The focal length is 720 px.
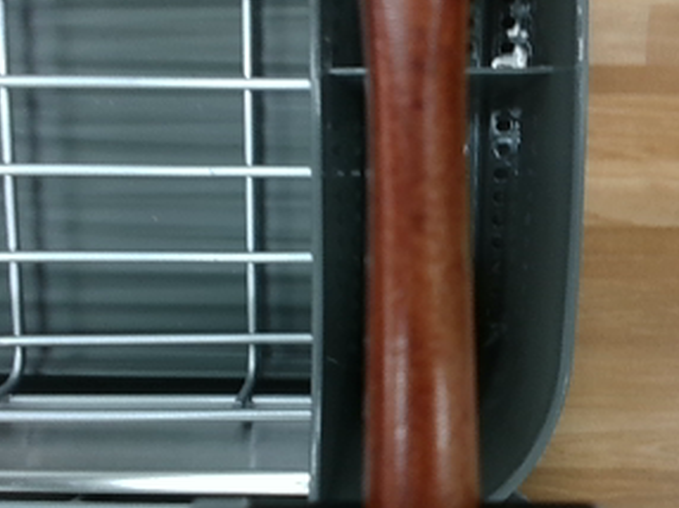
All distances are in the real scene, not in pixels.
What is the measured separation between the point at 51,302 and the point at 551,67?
20.9cm

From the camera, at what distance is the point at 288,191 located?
0.268m

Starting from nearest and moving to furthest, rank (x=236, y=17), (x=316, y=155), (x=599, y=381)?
(x=316, y=155) < (x=236, y=17) < (x=599, y=381)

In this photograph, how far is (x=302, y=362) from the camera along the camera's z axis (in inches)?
10.72

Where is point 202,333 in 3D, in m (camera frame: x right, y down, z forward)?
(-0.052, 0.031, 0.280)

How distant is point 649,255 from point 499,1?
0.130m

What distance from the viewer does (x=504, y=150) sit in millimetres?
240

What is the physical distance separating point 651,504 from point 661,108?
0.565 feet

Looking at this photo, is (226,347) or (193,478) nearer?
(193,478)

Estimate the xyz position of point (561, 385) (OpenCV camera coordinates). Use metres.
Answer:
(0.047, 0.028, 0.152)

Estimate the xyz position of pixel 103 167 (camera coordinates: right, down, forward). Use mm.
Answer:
(-82, -30, 256)

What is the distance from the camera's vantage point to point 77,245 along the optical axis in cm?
27.8

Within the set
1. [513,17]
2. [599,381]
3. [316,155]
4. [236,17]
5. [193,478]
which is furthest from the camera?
[599,381]

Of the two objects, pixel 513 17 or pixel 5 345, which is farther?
pixel 5 345

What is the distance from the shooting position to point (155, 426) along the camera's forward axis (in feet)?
0.770

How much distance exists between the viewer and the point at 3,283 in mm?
280

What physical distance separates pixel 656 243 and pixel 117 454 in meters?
0.225

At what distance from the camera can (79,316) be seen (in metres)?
0.282

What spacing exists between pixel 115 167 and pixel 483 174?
127 mm

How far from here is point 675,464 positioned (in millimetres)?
317

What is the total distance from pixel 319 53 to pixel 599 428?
23.6cm

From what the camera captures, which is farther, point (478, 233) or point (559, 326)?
point (478, 233)

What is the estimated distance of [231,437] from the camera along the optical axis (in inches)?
8.80
